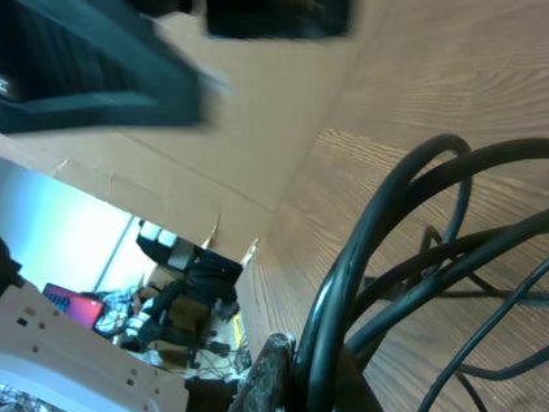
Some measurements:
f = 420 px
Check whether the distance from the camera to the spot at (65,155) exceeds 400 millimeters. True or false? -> true
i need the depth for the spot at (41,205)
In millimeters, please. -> 3371 millimeters
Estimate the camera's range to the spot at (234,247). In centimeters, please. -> 103.6 centimeters
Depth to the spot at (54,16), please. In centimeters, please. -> 10.0 centimeters
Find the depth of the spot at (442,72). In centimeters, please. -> 57.8 centimeters
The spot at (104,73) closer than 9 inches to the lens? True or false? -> true
